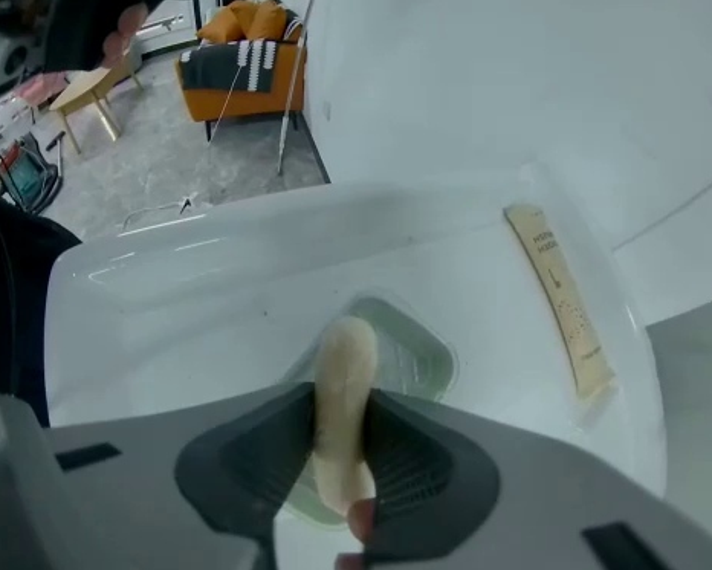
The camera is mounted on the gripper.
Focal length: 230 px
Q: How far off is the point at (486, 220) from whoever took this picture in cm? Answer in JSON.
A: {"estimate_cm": 21.8}
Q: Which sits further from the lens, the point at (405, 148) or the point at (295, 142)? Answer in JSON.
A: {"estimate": "point at (295, 142)"}
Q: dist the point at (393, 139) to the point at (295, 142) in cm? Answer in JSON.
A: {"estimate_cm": 101.0}
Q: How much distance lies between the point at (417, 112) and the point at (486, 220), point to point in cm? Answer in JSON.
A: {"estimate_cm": 35.1}
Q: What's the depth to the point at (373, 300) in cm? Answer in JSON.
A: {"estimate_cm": 16.6}
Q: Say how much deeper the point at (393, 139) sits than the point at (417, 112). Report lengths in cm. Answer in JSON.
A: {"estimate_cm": 10.7}
